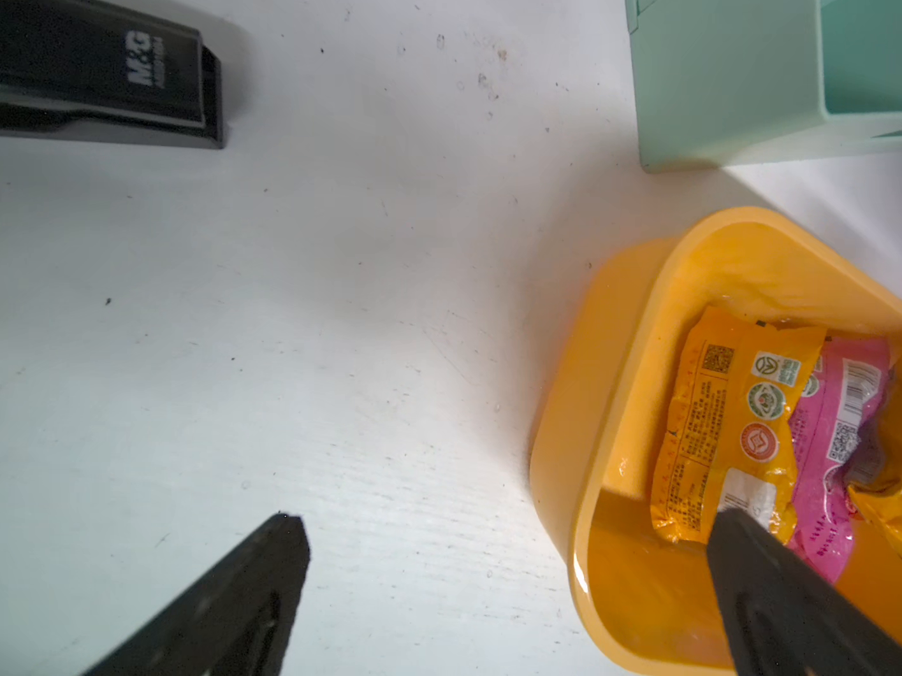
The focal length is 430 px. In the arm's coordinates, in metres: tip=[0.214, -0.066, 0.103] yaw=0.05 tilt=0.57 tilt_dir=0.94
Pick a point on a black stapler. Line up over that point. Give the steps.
Black stapler: pixel (58, 63)
Spot straight below the gripper: (429, 408)
Gap right in the image ≈ -0.100 m
Gap up in the image ≈ 0.104 m
Image right, in the arm's axes = (cos(yaw), sin(yaw)) = (cos(0.05), sin(0.05)) = (0.999, 0.050)
Image up, in the arm's axes = (-sin(yaw), cos(yaw)) = (-0.050, 0.999)
Move = gap right × image right + gap up × image up = -0.100 × (0.999, 0.050) + 0.104 × (-0.050, 0.999) = (-0.105, 0.099) m
New position = tip + move = (0.214, -0.066) + (-0.105, 0.099) = (0.109, 0.033) m
Length of the move = √((-0.105)² + 0.099²) = 0.144 m
Lined up before moving (within 0.02 m)? 0.144 ≥ 0.02, so no
